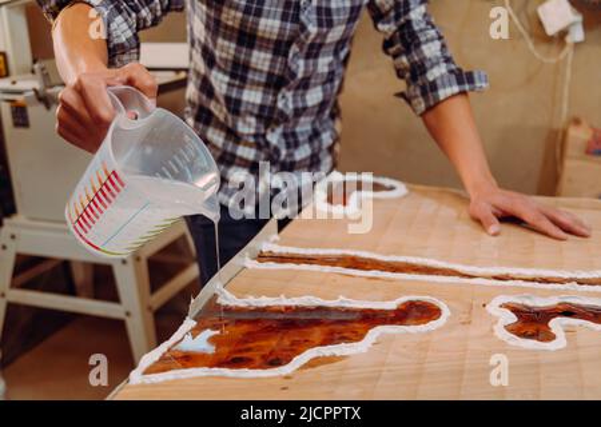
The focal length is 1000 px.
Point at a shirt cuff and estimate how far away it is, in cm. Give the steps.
Position in the image: (442, 88)
Opposite edges: (405, 100), (486, 75)
Span in the image = sqrt((486 - 405)^2 + (100 - 75)^2) = 85 px
Real span ≈ 12.3 cm
Depth = focal length * real span / span in the image = 1000 * 12.3 / 85 = 144.7 cm
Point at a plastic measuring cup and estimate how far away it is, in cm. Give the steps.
Position in the image: (140, 179)
Opposite edges: (90, 250), (182, 122)
Span in the image = sqrt((182 - 90)^2 + (250 - 122)^2) = 158 px
Real span ≈ 16.7 cm
Depth = focal length * real span / span in the image = 1000 * 16.7 / 158 = 105.7 cm
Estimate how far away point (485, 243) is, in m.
1.31
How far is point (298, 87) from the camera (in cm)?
141.9
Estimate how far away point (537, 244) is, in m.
1.30
